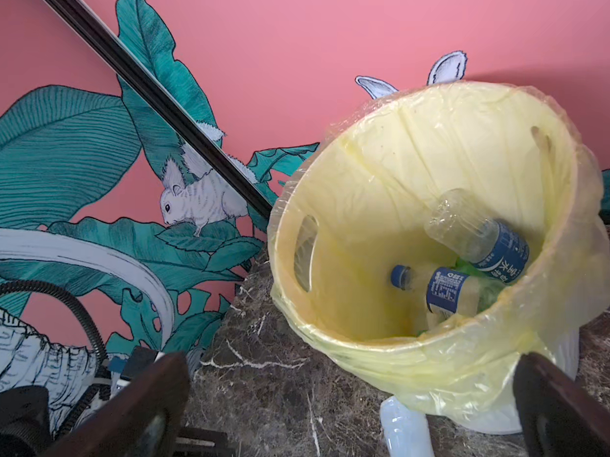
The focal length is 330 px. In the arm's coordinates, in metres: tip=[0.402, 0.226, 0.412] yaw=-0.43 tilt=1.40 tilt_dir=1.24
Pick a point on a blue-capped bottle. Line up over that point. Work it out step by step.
Blue-capped bottle: at (462, 225)
Going straight down, the gripper lands: below the image
Gap right in the image ≈ 0.028 m
Gap up in the image ≈ 0.241 m
Image right, in the arm's axes = (cos(yaw), sin(yaw)) = (cos(-0.43), sin(-0.43)) = (0.909, -0.417)
Image up, in the arm's axes = (-sin(yaw), cos(yaw)) = (0.417, 0.909)
Move = gap right × image right + gap up × image up = 0.028 × (0.909, -0.417) + 0.241 × (0.417, 0.909) = (0.126, 0.207) m
Target = tip + move = (0.402, 0.226) + (0.126, 0.207) = (0.528, 0.433) m
Distance to move = √(0.126² + 0.207²) = 0.242 m
Lined up to begin with (within 0.02 m)? 0.242 ≥ 0.02, so no
